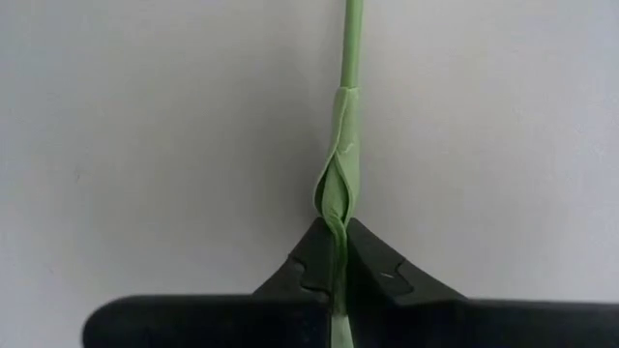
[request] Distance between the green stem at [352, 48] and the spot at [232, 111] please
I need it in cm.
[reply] ~4.0cm
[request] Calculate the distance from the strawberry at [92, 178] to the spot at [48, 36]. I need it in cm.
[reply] I'd need a view that shows the strawberry, and this one doesn't.
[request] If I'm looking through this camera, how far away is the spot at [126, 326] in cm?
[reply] ~3.5cm
